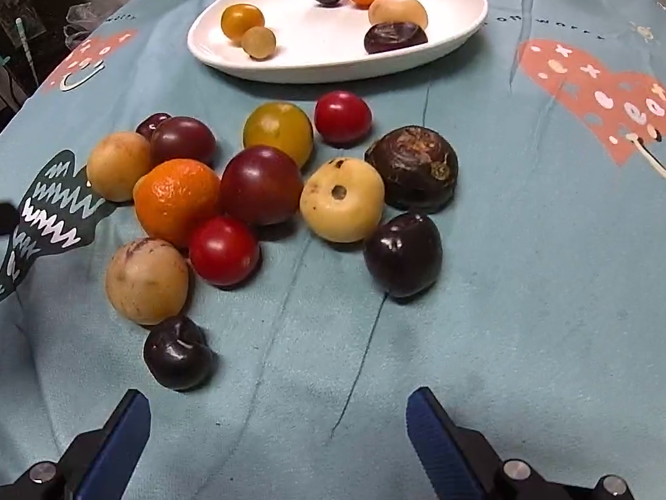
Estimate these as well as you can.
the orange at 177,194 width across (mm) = 44
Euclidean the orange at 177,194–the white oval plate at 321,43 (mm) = 190
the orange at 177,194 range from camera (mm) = 169
